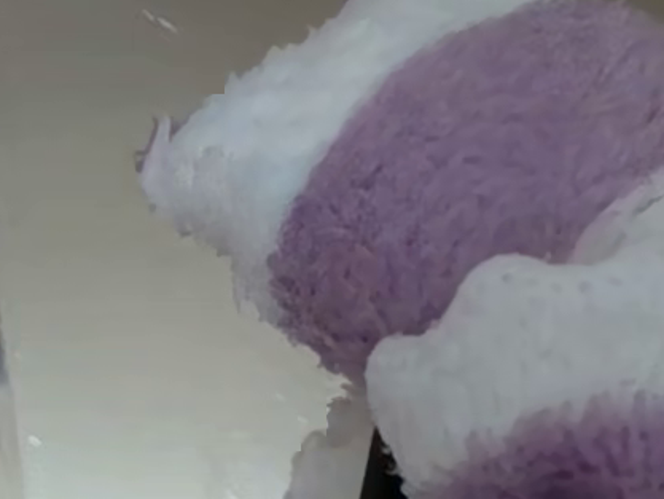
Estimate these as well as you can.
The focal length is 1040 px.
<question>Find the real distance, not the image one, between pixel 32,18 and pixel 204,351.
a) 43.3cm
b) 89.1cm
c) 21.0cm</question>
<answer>c) 21.0cm</answer>
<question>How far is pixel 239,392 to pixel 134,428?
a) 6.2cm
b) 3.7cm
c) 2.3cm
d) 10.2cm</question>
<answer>a) 6.2cm</answer>
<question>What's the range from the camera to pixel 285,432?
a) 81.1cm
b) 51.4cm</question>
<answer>b) 51.4cm</answer>
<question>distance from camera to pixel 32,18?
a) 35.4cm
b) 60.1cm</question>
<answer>b) 60.1cm</answer>
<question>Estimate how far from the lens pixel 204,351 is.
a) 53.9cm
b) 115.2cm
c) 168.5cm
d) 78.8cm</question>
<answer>a) 53.9cm</answer>
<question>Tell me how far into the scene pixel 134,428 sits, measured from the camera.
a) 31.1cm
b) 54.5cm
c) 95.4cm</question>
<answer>b) 54.5cm</answer>
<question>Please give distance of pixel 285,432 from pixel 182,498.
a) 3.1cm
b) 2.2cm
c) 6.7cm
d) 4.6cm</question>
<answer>c) 6.7cm</answer>
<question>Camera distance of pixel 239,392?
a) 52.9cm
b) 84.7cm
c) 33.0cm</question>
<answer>a) 52.9cm</answer>
